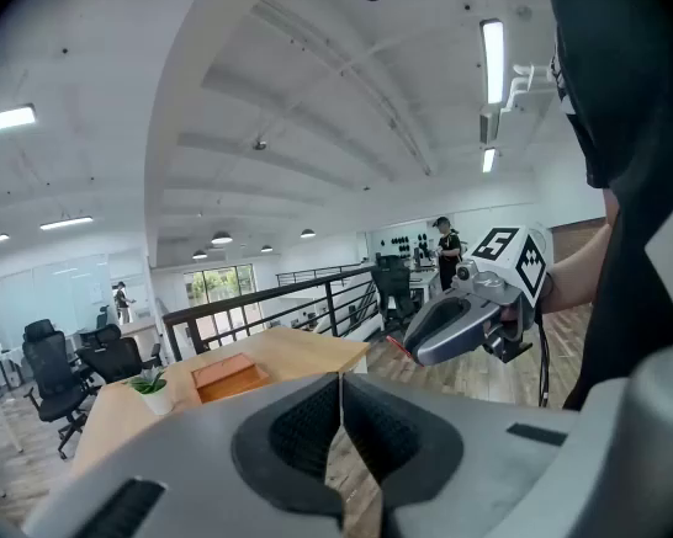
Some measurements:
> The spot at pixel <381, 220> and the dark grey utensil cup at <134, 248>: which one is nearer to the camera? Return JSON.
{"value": null}
